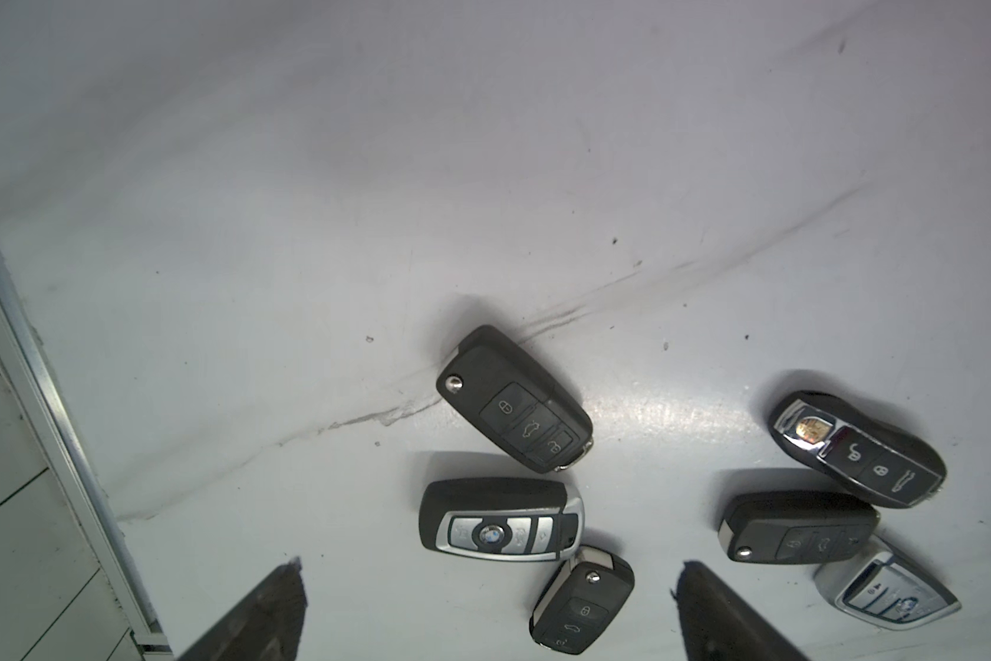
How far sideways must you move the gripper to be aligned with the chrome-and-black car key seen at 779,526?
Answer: right by 5.2 in
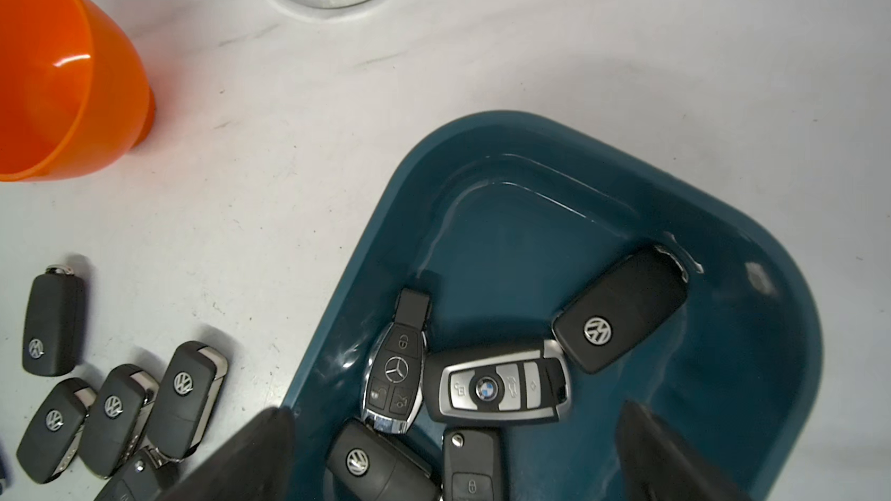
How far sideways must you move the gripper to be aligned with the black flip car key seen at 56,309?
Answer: left by 10.6 in
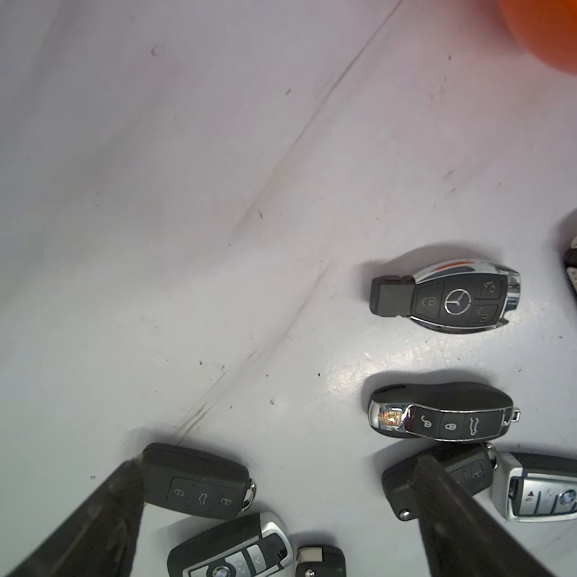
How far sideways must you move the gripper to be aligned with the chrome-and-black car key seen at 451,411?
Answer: right by 3.8 in
